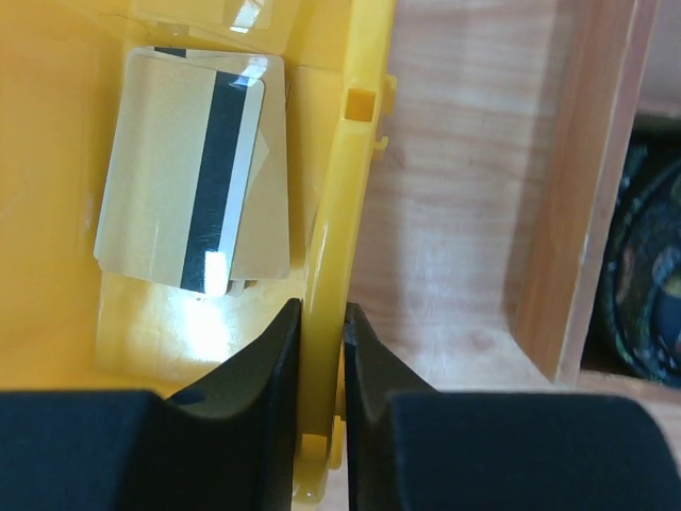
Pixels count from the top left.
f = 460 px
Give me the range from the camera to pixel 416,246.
19.0 centimeters
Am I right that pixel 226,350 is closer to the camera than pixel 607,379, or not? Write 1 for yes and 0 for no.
0
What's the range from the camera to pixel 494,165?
18.2 centimeters
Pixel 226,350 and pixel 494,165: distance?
13.4 centimeters
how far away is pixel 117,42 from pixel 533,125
16.5 centimeters
